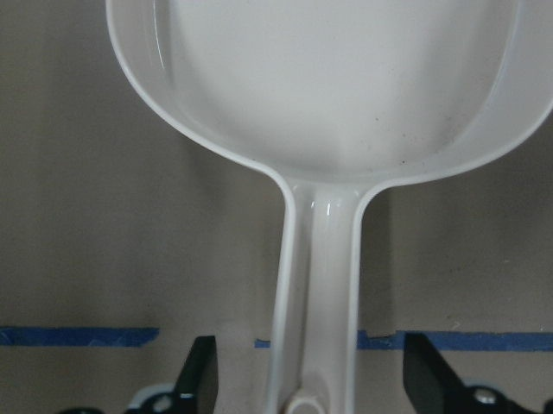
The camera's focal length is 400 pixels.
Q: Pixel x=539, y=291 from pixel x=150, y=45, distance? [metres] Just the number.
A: 0.251
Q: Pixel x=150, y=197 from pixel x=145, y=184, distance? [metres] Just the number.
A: 0.008
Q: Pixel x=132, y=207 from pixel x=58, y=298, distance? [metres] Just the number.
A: 0.063
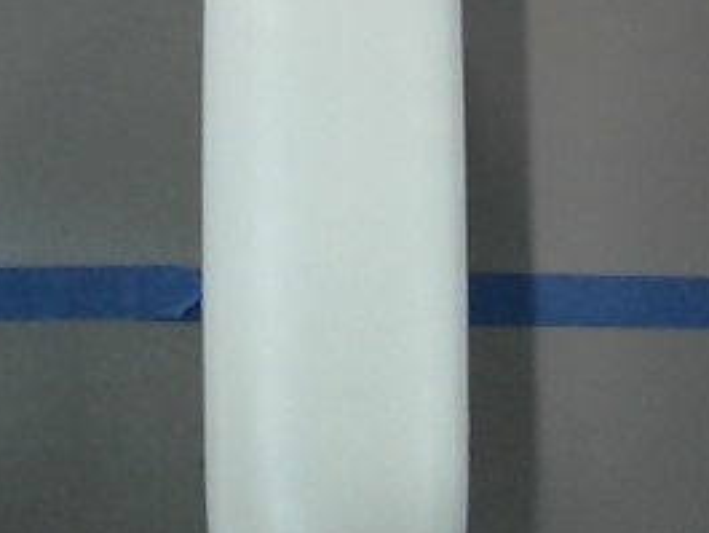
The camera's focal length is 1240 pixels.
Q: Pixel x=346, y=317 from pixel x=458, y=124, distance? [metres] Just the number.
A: 0.035
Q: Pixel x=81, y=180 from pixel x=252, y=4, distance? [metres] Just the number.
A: 0.066
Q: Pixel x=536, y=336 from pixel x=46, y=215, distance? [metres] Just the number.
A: 0.094
